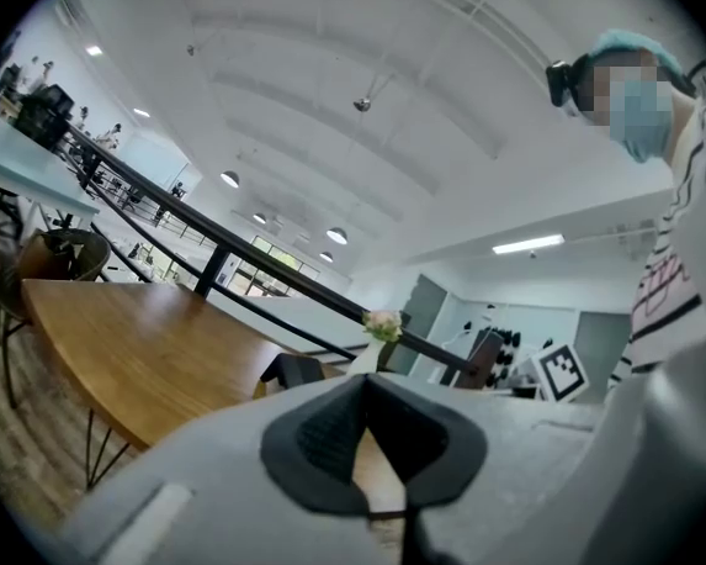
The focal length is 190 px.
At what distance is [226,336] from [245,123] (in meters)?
5.581

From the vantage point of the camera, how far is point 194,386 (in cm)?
29.1

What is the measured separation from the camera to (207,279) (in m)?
0.765

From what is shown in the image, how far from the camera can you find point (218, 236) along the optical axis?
2.551 ft

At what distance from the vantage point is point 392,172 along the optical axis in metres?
3.590

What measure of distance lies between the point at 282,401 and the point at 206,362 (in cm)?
48.7

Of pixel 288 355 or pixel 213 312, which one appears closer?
pixel 288 355

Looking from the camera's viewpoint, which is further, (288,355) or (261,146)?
(261,146)

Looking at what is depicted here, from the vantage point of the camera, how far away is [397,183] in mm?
3768

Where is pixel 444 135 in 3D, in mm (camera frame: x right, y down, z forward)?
(1456, -2383, 2355)

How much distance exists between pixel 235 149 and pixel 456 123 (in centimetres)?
576.8

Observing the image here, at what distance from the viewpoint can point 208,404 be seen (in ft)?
0.915

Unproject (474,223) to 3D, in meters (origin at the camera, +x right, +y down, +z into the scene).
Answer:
(1.631, -0.791, 2.169)

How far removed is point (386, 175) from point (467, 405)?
4.430 m

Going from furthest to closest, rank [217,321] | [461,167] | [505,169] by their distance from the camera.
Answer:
[461,167]
[505,169]
[217,321]

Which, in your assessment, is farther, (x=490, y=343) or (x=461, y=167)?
(x=461, y=167)

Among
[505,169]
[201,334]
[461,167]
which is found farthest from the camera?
[461,167]

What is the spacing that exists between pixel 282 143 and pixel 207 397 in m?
5.432

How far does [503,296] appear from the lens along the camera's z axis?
11.148ft

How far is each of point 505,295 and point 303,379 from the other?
4.509 m

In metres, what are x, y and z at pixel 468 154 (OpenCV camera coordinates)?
(1.912, -2.131, 2.434)

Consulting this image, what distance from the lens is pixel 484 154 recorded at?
2.269 m

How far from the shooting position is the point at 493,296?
11.866 ft
